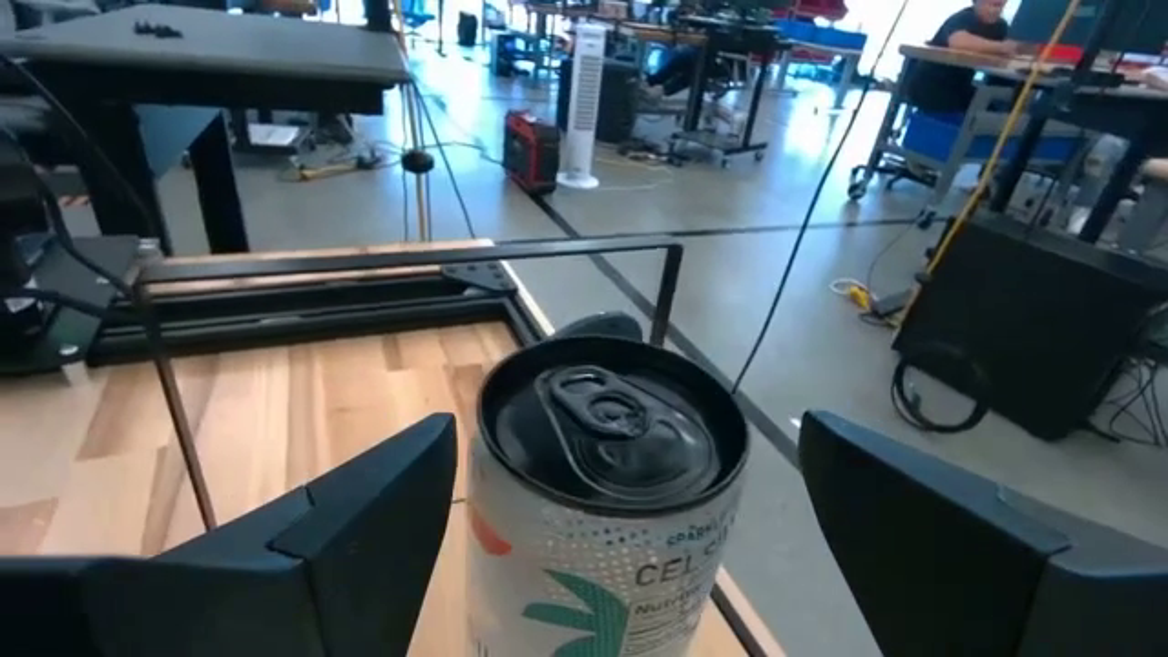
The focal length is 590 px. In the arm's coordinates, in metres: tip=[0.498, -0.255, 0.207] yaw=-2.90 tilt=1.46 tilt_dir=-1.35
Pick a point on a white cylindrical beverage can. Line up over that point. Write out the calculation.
White cylindrical beverage can: at (610, 444)
Going straight down, the gripper lands at: (629, 464)
Gap right in the image ≈ -0.004 m
Gap up in the image ≈ 0.005 m
Image right, in the arm's axes = (cos(yaw), sin(yaw)) = (cos(-2.90), sin(-2.90)) = (-0.971, -0.239)
Image up, in the arm's axes = (-sin(yaw), cos(yaw)) = (0.239, -0.971)
Move = gap right × image right + gap up × image up = -0.004 × (-0.971, -0.239) + 0.005 × (0.239, -0.971) = (0.005, -0.004) m
Target = tip + move = (0.498, -0.255) + (0.005, -0.004) = (0.503, -0.259) m
Length of the move = √(0.005² + (-0.004)²) = 0.006 m
Lined up before moving (within 0.02 m)? 0.006 < 0.02, so yes
